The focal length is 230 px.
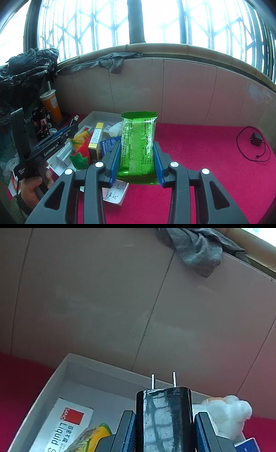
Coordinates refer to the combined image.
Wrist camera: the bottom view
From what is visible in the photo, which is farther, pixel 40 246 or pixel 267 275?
pixel 267 275

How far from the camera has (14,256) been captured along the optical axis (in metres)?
0.283

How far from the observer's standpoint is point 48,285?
0.994 feet

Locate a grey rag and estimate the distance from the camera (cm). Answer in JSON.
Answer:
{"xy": [190, 241], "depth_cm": 28.6}

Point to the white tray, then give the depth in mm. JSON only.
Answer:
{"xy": [76, 368], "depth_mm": 320}

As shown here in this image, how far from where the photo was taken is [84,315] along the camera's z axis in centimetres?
32.2

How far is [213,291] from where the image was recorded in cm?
31.9

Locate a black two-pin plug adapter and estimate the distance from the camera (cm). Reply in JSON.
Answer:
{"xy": [165, 429], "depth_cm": 10.7}

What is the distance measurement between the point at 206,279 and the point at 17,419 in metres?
0.302

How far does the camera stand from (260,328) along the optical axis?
0.343 metres

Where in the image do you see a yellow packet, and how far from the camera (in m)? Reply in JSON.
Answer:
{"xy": [84, 446], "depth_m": 0.162}

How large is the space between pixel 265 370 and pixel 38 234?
16.86 inches

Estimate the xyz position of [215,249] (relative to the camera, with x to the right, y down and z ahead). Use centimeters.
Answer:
(10.1, -12.5, 28.8)

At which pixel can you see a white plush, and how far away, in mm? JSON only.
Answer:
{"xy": [227, 412], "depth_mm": 242}

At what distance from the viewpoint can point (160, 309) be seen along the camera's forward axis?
0.326 metres

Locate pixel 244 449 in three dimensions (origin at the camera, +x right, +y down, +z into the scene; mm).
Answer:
(101, 105, 189)

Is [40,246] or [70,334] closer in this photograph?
[40,246]

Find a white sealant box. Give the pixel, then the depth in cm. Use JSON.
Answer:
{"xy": [61, 442], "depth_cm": 19.1}

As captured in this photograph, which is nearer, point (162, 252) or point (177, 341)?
point (162, 252)

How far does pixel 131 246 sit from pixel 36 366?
22.1 cm

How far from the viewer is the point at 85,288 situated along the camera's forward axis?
0.309 meters

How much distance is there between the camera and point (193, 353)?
1.157 ft

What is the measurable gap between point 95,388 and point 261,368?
0.283 m
